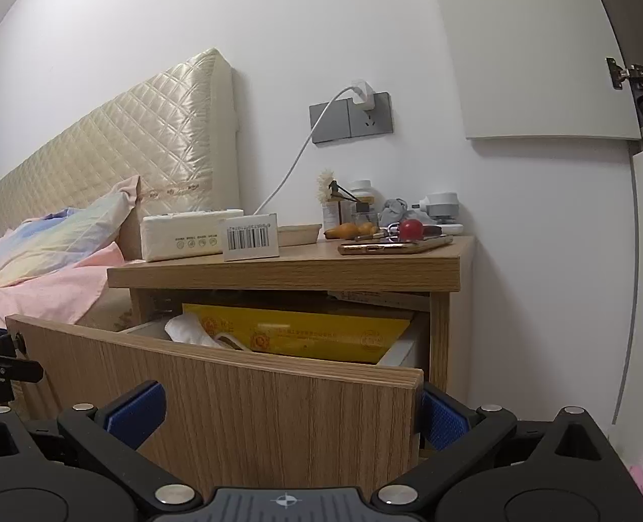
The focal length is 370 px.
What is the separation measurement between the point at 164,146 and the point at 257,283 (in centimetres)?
61.9

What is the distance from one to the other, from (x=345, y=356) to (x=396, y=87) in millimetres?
567

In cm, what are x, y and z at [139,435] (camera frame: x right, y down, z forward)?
(-5.6, 5.3, 9.8)

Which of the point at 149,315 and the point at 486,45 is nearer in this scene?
the point at 149,315

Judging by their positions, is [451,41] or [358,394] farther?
[451,41]

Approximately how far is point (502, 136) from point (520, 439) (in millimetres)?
657

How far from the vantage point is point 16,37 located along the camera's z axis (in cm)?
141.8

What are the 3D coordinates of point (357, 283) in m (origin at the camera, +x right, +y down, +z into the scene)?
(0.027, 0.017, 0.290)

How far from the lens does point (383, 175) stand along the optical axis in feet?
2.39

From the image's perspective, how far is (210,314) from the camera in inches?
15.93

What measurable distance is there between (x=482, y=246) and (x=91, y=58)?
1.40 metres

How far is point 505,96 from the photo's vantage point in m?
0.59

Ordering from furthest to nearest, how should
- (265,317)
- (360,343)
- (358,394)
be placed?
(265,317) → (360,343) → (358,394)

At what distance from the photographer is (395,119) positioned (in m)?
0.70

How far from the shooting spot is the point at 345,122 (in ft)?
2.45

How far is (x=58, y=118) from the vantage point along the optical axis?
119.2cm

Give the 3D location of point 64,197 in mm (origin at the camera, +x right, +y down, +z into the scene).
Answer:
(-794, -218, 979)

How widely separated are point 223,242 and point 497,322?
1.811ft

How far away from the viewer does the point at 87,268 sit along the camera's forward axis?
1.789ft

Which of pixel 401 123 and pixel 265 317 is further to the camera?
pixel 401 123

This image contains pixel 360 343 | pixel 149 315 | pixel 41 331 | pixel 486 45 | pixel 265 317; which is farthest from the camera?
pixel 486 45

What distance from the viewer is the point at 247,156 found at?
2.801 feet

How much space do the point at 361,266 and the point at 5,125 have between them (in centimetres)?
228.6
